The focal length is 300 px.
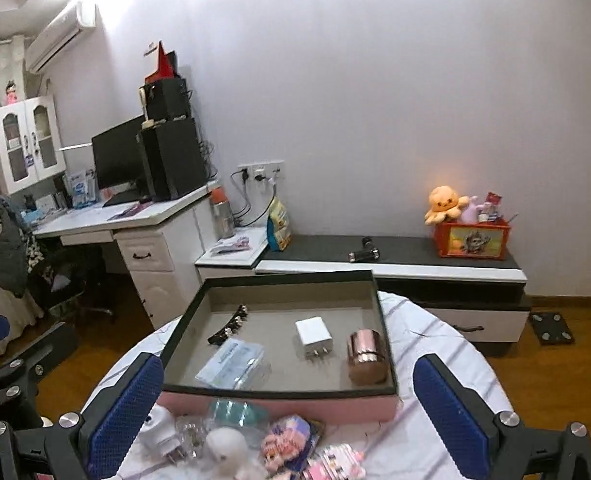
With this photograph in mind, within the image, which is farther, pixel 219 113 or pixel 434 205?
pixel 219 113

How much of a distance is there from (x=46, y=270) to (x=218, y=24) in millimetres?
1686

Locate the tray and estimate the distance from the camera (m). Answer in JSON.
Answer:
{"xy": [282, 398], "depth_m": 0.267}

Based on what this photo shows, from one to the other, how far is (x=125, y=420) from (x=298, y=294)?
42.2cm

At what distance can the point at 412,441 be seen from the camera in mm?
239

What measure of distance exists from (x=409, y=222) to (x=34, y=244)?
2.212 m

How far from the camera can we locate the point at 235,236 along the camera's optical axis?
4.995ft

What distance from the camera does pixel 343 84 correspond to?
121.7 cm

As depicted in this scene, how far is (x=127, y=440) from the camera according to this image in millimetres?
66

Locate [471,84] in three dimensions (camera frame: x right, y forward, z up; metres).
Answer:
(0.788, 1.043, 0.725)

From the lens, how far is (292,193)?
150.5cm

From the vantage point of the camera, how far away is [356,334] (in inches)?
13.79

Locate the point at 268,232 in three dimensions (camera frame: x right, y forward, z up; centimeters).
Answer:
(-12.7, 140.7, 3.7)

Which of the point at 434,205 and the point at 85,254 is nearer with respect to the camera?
the point at 434,205

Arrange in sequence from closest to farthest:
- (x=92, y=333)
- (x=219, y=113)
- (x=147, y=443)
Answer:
1. (x=147, y=443)
2. (x=219, y=113)
3. (x=92, y=333)

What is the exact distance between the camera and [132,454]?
0.789 ft

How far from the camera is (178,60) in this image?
133.9 centimetres

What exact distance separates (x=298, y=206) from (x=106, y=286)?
177.4cm
